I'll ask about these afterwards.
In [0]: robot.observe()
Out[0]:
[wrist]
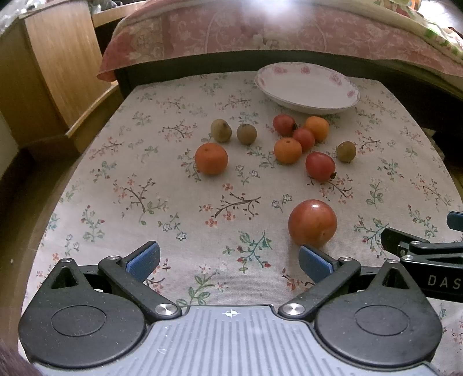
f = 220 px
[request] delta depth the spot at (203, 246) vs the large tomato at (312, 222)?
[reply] Roughly 31 millimeters.
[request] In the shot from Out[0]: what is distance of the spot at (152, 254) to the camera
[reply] Roughly 124 millimeters.
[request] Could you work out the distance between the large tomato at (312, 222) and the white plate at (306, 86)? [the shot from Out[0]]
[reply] Roughly 299 millimeters.
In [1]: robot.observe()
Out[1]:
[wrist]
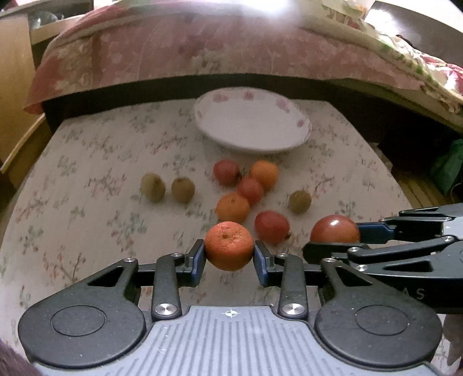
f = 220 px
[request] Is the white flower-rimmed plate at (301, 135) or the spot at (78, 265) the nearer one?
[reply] The spot at (78, 265).
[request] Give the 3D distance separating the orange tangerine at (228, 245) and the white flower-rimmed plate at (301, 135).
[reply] Roughly 220 millimeters.
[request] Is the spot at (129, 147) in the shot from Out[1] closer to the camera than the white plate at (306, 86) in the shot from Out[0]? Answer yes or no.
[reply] Yes.
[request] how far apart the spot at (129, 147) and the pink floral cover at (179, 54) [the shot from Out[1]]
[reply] Roughly 187 millimeters.
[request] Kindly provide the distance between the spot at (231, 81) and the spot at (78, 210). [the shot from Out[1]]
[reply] Roughly 329 millimeters.
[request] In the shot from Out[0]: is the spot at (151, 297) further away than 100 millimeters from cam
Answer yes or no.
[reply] No.
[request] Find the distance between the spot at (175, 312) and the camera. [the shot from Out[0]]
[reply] Roughly 60 millimeters.
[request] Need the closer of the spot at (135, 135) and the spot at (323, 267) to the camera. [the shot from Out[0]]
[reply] The spot at (323, 267).
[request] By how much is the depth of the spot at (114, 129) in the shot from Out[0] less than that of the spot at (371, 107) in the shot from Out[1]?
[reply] 139 millimeters.
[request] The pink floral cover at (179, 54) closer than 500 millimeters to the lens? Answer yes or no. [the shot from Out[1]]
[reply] Yes.
